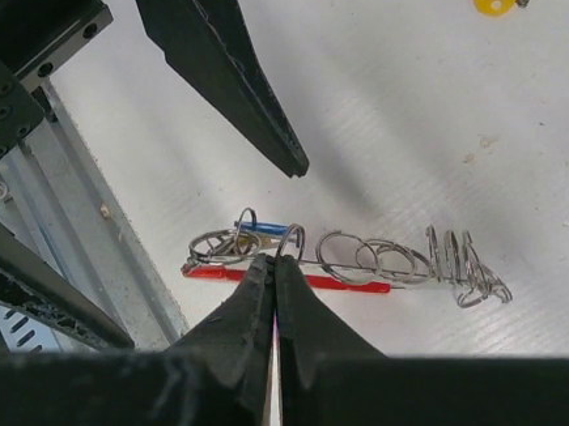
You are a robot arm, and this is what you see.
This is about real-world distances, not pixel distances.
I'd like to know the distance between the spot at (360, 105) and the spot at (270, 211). 3.2 in.
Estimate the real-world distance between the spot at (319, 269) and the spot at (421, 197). 2.7 in.
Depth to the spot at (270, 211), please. 11.9 in.
